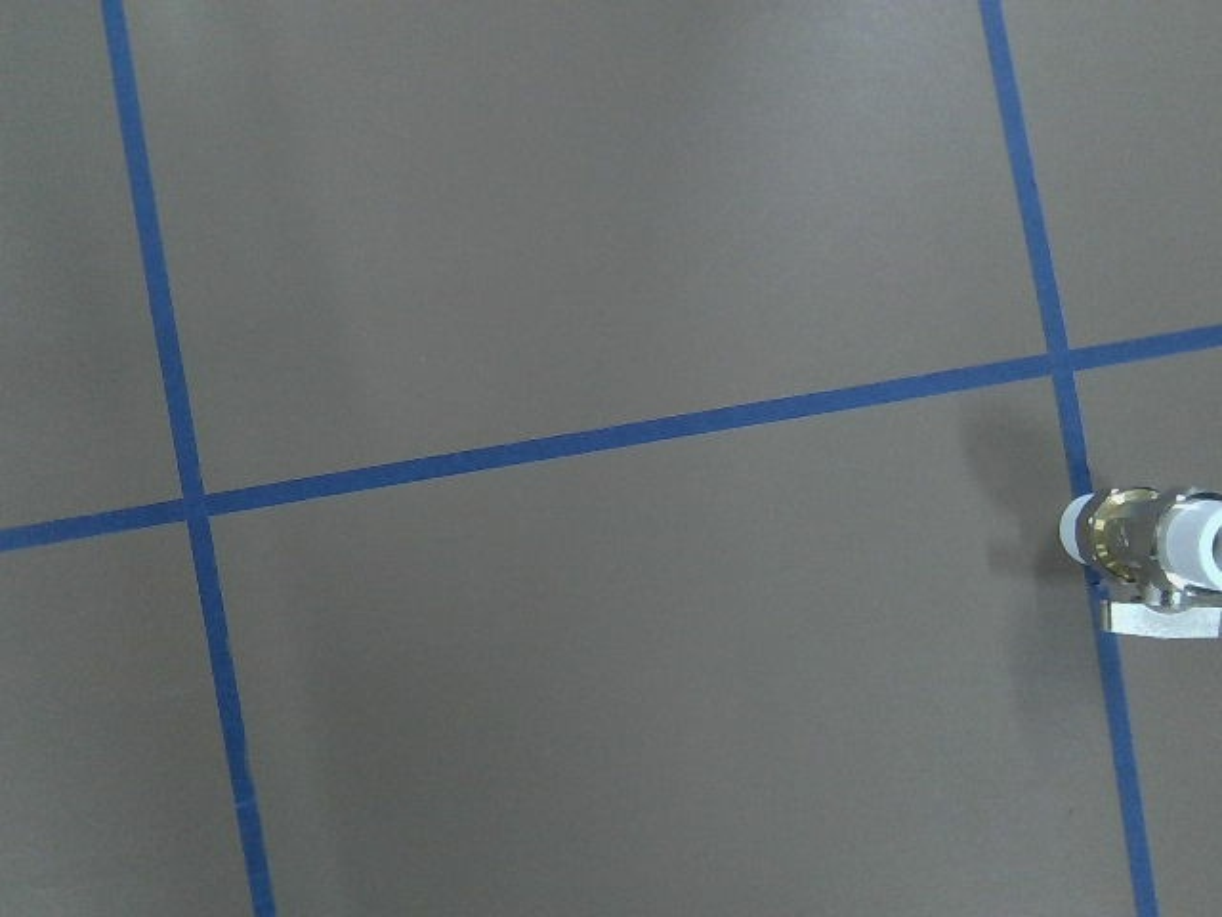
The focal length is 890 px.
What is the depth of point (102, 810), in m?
0.40
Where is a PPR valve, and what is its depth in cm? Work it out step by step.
Pixel: (1152, 543)
Endpoints: (1140, 488), (1140, 635)
Apparent size = 635 − 488 = 147 px
True size ≈ 6.0 cm
Depth = focal length × true size / apparent size = 890 × 6.0 / 147 = 36.3 cm
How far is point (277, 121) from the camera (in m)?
0.40
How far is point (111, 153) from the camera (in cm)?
40.1
